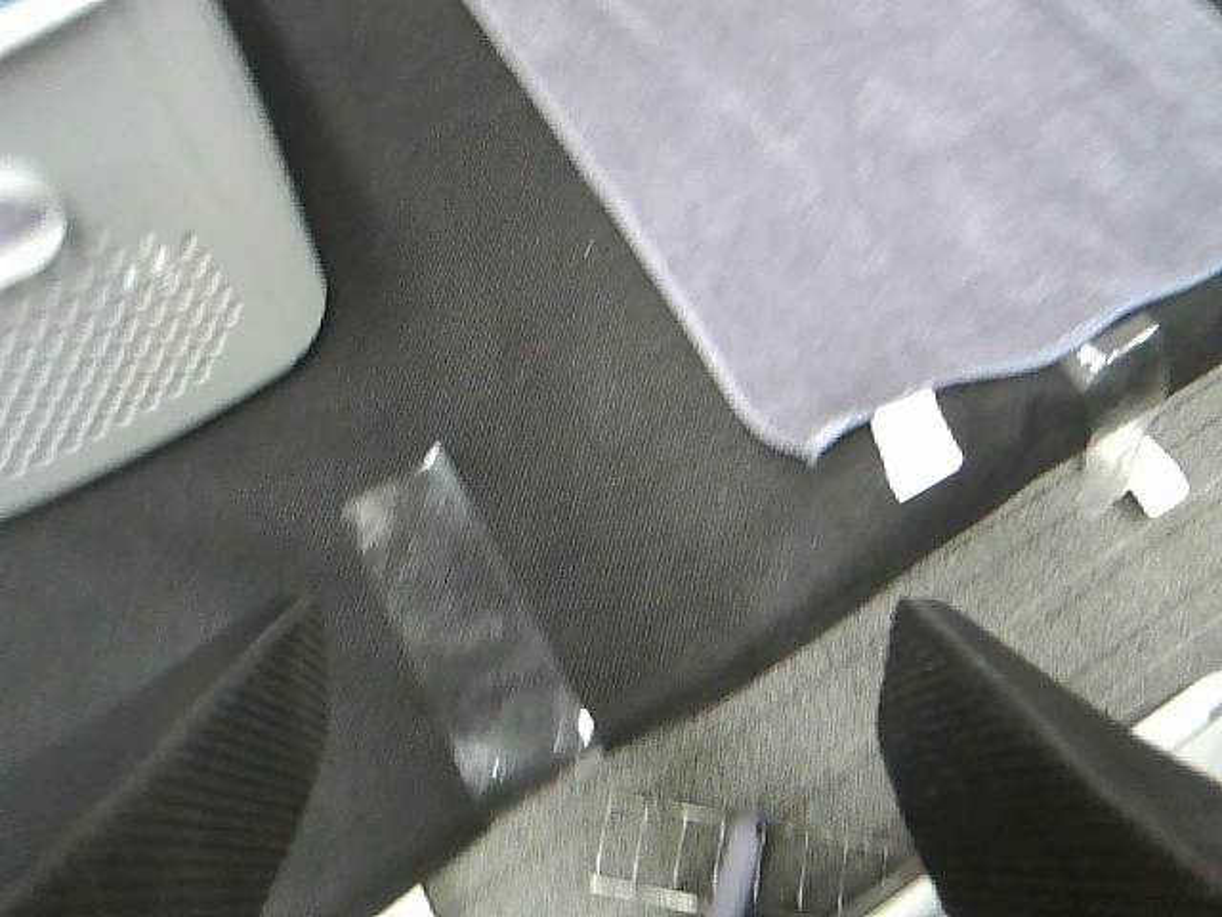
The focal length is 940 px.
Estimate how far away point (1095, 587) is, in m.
1.179
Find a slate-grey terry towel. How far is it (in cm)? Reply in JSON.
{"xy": [881, 199], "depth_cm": 43.4}
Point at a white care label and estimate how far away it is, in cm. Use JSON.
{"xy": [913, 440], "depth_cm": 37.8}
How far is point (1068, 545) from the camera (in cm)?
120.4
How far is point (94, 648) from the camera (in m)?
0.351
